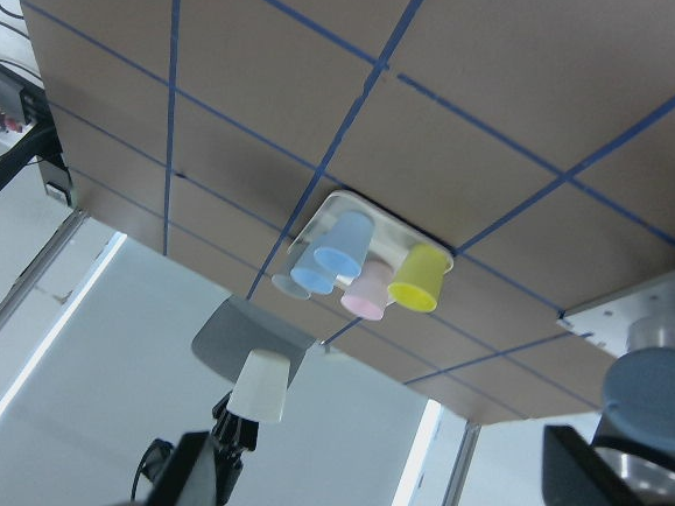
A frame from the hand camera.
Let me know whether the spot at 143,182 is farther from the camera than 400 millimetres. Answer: yes
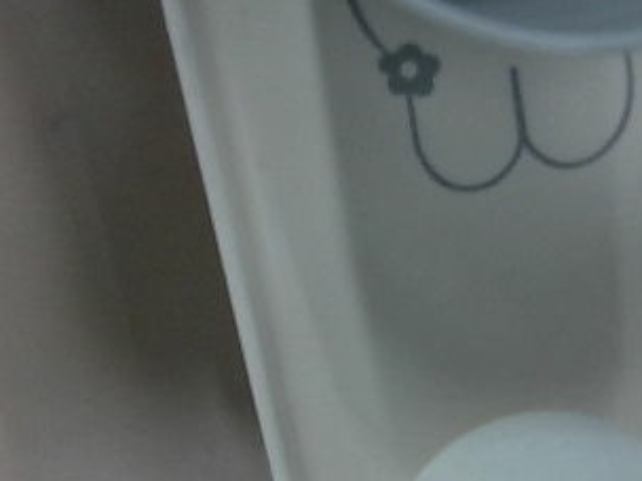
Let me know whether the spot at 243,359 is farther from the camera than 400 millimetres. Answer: no
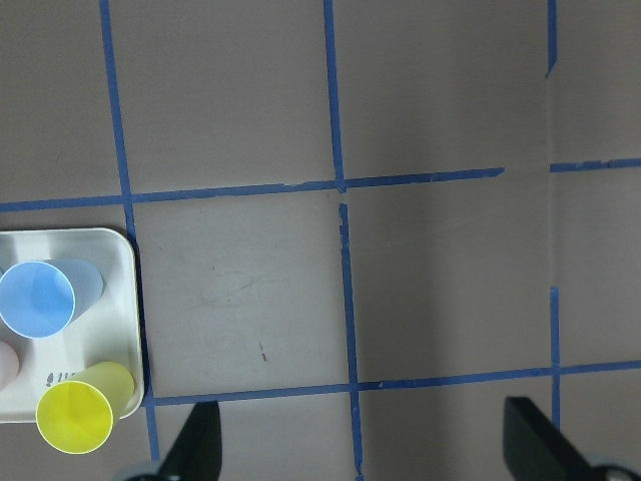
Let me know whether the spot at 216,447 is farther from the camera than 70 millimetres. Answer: yes
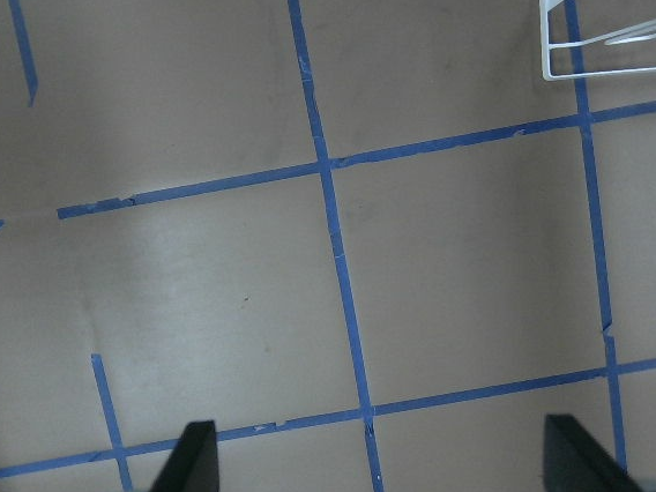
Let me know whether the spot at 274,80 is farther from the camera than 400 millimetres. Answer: yes
